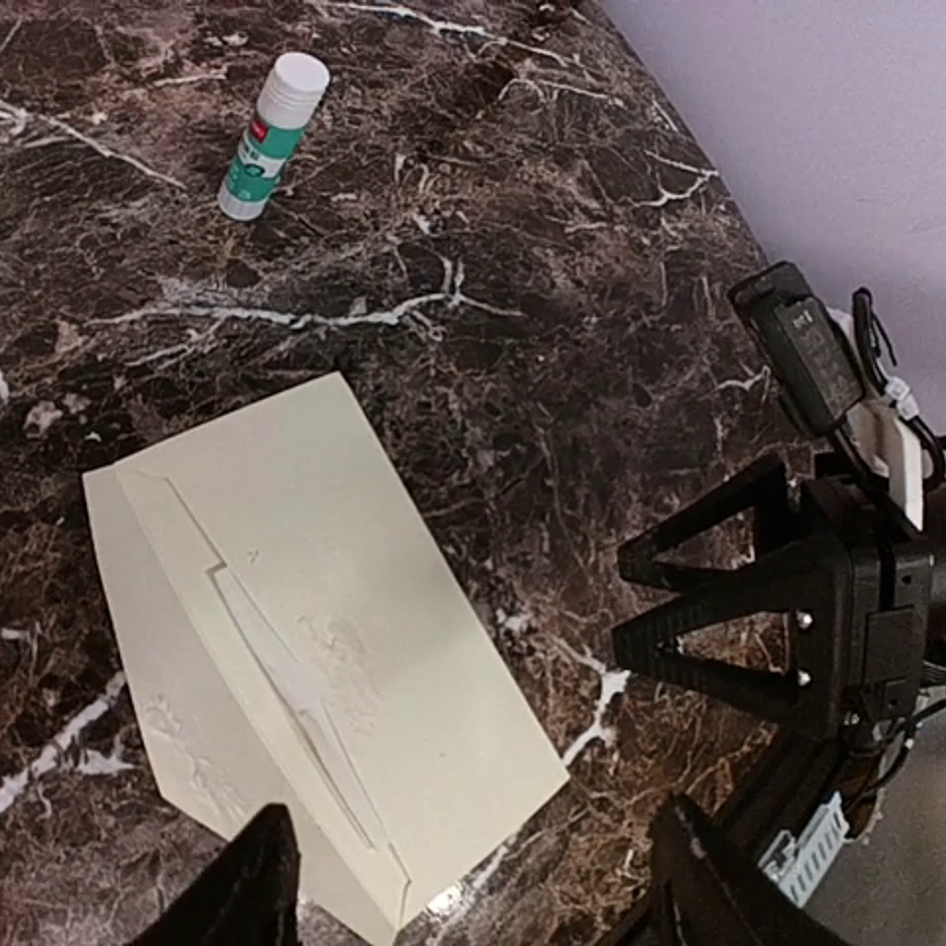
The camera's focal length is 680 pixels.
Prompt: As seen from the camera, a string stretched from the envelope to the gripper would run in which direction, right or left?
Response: Right

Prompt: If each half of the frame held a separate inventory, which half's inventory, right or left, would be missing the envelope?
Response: Right

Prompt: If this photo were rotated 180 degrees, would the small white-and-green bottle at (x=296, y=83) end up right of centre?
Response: Yes

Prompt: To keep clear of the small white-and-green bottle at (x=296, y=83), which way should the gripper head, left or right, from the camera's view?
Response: Right

